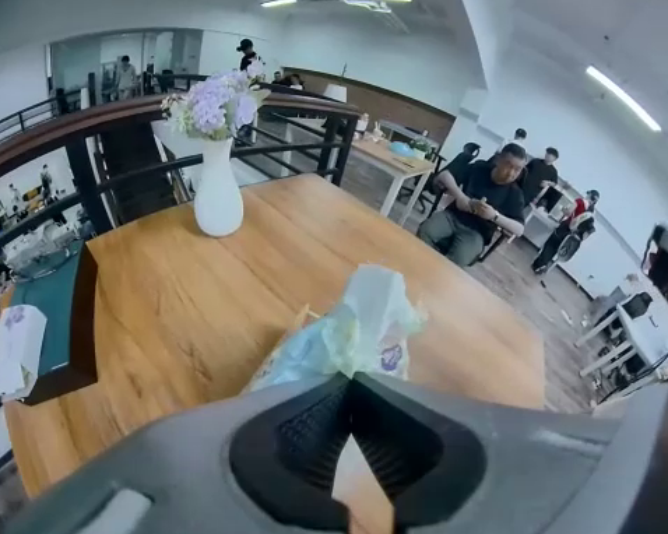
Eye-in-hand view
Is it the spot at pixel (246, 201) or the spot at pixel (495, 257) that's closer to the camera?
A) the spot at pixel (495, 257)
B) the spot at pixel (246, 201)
B
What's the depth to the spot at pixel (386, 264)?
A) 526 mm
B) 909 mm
A
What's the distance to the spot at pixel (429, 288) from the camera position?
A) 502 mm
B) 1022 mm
A
